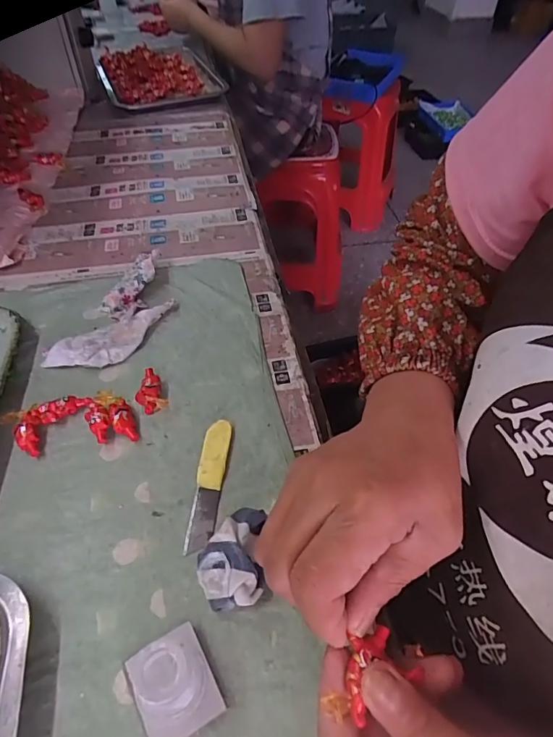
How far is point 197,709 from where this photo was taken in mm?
248

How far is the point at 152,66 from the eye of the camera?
0.864 m

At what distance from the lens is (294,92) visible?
1.045 meters

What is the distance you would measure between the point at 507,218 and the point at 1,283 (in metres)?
0.481

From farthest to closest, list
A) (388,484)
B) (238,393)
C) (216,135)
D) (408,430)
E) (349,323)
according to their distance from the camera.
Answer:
(349,323) → (216,135) → (238,393) → (408,430) → (388,484)

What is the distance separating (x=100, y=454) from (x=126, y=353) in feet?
0.339

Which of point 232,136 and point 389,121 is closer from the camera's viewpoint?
point 232,136

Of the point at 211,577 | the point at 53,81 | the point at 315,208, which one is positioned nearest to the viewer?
the point at 211,577

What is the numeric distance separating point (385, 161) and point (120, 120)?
116.9 centimetres

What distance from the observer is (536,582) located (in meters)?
0.232

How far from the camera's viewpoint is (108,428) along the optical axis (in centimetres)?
37.1

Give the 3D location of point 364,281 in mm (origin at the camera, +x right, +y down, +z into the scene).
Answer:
(322, -320, 1691)

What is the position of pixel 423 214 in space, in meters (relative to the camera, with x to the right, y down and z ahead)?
(0.118, -0.124, 0.371)

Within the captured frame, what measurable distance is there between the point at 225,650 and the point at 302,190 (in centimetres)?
117.0

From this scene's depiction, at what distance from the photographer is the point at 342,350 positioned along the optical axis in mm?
1335

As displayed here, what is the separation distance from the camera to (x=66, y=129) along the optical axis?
72.3 centimetres

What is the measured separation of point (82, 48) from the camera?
826 mm

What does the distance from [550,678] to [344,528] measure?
0.410 feet

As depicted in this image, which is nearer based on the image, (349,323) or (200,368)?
(200,368)

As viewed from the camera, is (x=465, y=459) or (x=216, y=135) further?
(x=216, y=135)

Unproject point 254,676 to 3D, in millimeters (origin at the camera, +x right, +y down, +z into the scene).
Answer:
(-13, 179, 268)

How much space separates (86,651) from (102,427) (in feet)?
0.505

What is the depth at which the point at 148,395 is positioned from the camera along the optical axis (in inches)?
15.21
